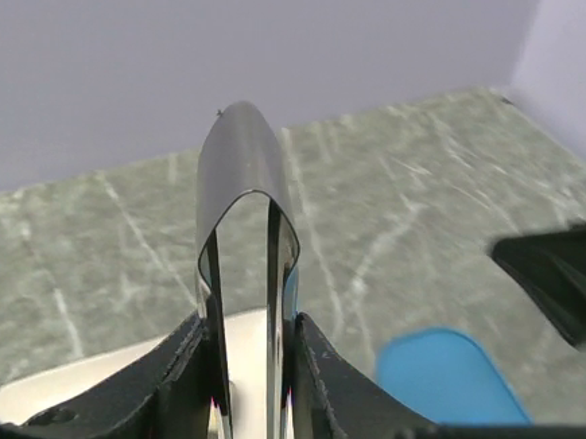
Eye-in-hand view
Operator: Quick one: pixel (270,12) or pixel (23,59), which is farther out from the camera?
Robot: pixel (270,12)
Operator: Quick one: pixel (140,380) or pixel (101,323), which is farther out from the camera?
Robot: pixel (101,323)
Operator: Quick one: pixel (239,291) or pixel (208,90), which is farther out from the camera?
Robot: pixel (208,90)
Operator: I want to know how far pixel (314,396) is from the camera. Report lengths in centimeters. Number only.
Robot: 8.7
Operator: Next, the distance between pixel (208,90) and pixel (101,323). Report lengths in centimeters. Number only.
Robot: 30.3
